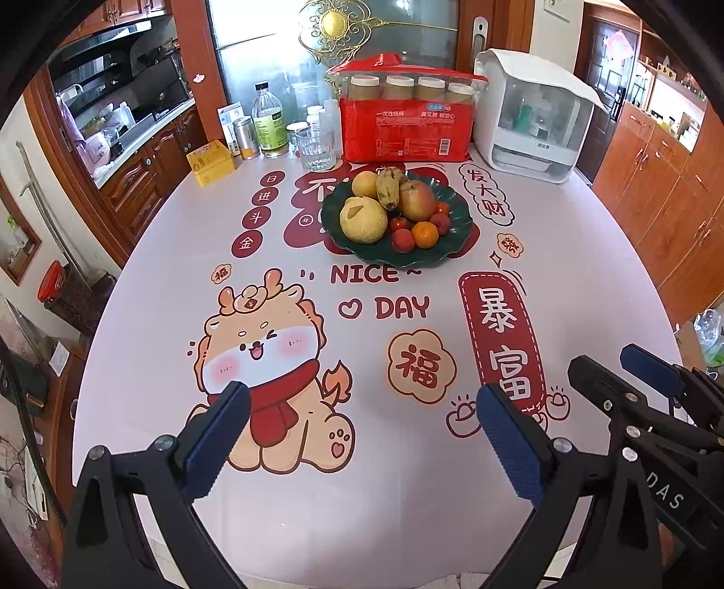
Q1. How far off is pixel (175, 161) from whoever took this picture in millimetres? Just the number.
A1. 1316

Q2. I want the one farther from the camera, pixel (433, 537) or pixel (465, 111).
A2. pixel (465, 111)

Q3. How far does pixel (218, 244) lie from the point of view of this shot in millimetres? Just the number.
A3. 428

